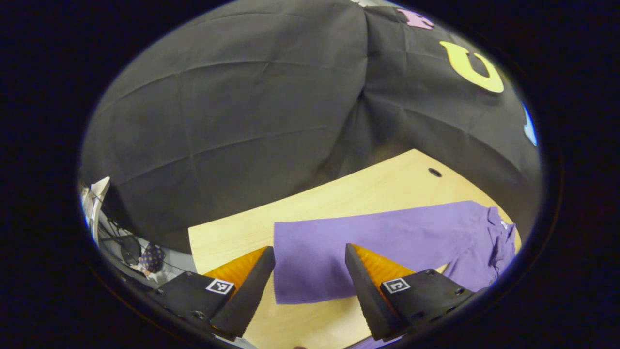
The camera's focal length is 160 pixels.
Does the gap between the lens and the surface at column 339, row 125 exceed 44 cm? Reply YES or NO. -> YES
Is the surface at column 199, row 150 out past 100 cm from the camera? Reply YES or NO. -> NO
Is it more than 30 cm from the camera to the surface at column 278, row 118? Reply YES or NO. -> YES
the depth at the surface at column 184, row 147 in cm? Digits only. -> 44.7
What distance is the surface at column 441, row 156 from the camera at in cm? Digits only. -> 49.2
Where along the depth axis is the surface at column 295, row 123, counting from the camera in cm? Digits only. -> 65.7
